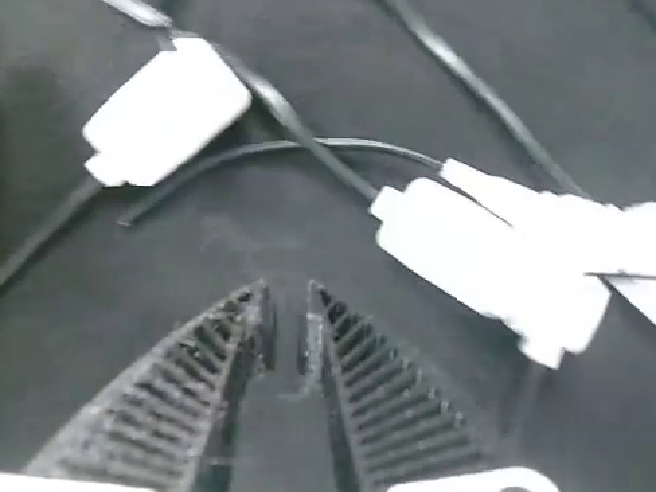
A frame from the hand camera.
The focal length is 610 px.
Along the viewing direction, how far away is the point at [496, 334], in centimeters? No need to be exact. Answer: 23 centimeters
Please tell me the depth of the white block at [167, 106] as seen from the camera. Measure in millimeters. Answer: 209 millimeters
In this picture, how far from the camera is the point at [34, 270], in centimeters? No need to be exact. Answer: 22 centimeters
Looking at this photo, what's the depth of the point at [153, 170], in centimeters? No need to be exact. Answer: 21 centimeters
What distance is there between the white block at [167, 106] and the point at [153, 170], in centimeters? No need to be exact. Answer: 2 centimeters
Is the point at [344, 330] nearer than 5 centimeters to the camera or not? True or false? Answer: False
